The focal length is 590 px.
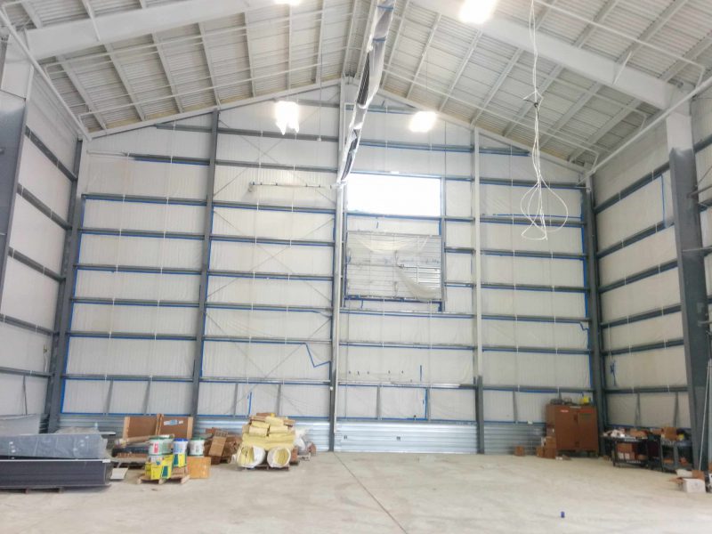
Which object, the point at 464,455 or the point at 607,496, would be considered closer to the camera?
the point at 607,496

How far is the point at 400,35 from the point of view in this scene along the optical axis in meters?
17.5

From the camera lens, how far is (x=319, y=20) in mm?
16844

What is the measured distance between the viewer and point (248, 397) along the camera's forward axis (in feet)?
58.8

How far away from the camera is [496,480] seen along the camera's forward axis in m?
12.4

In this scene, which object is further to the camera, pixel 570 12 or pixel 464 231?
pixel 464 231

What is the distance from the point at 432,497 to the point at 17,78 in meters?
12.5

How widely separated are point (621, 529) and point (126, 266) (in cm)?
1515

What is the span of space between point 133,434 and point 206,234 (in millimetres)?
6294

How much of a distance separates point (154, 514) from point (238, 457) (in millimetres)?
5147

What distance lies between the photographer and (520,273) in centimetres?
1950

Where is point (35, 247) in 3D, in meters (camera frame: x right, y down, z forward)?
(-8.66, -0.52, 15.97)

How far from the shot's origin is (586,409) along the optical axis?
17969mm

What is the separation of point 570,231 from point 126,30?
577 inches

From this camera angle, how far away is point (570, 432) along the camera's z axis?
1780 cm

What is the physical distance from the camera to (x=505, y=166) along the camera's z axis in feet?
66.7

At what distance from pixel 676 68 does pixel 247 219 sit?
12.6 m

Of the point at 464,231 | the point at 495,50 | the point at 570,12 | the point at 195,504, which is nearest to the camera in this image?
the point at 195,504

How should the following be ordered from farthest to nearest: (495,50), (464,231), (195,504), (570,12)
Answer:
(464,231), (495,50), (570,12), (195,504)

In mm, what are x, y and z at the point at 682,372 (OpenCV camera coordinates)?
(8417, 2722, 15273)

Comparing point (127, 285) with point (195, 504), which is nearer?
point (195, 504)

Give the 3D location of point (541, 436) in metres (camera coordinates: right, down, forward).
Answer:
(5.82, 5.32, 18.58)

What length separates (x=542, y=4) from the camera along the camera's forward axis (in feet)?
46.4
